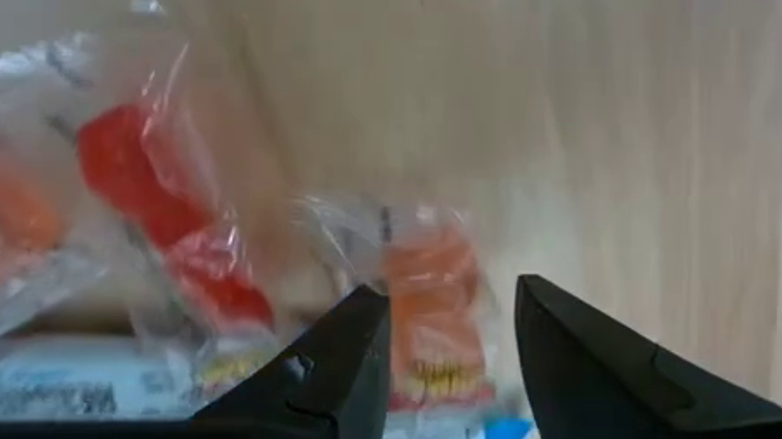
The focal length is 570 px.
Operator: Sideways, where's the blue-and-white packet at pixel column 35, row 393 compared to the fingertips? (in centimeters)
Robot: left by 8.5 centimeters
